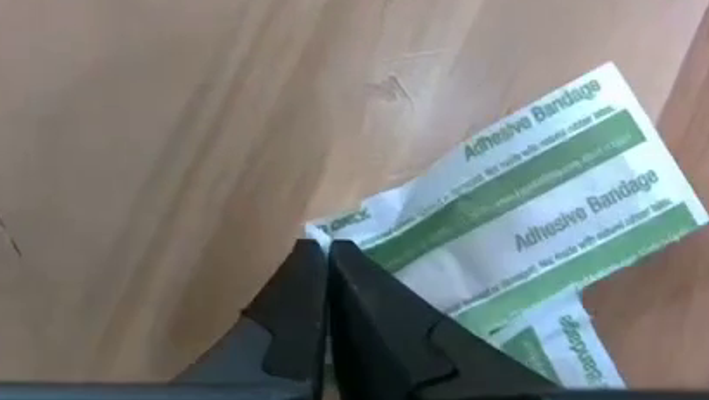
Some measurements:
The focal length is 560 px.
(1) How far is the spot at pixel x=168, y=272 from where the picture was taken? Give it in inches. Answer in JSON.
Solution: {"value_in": 3.4}
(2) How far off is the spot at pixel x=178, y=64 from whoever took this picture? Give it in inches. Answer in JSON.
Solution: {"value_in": 3.4}
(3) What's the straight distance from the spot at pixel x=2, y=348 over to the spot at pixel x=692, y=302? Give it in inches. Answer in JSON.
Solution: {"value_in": 4.4}
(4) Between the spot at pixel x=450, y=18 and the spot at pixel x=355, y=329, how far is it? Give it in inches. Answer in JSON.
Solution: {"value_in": 2.1}
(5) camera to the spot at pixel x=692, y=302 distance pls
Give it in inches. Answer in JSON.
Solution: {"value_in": 4.0}
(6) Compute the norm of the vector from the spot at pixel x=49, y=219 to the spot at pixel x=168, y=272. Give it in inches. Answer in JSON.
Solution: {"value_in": 0.8}
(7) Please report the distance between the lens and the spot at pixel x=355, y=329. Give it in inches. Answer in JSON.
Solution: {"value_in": 3.3}
